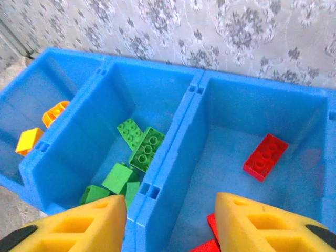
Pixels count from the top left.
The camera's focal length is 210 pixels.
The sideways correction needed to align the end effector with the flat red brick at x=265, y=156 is 134 mm to the right.
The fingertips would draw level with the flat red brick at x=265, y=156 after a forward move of 170 mm.
